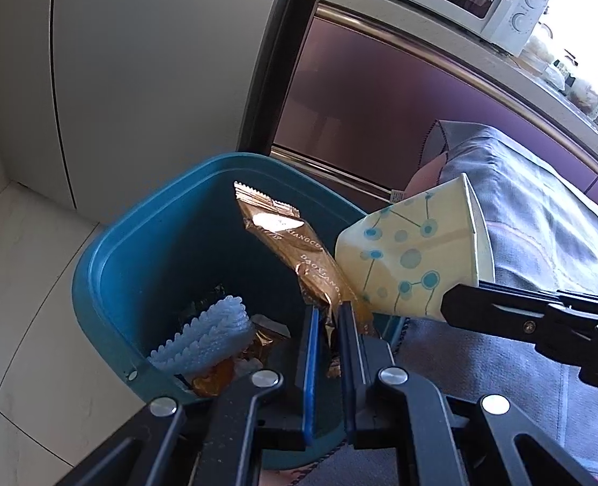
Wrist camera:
farther from camera (pixel 201,113 vs the gold snack wrapper @ 293,251)	pixel 201,113
the paper cup @ 416,251 z distance from camera	14.5 centimeters
closer to viewer the blue trash bin @ 108,289 vs pixel 147,409	pixel 147,409
pixel 596,247 behind pixel 591,332 (depth)	19.6 centimeters
depth reading for pixel 412,384	7.5 centimeters
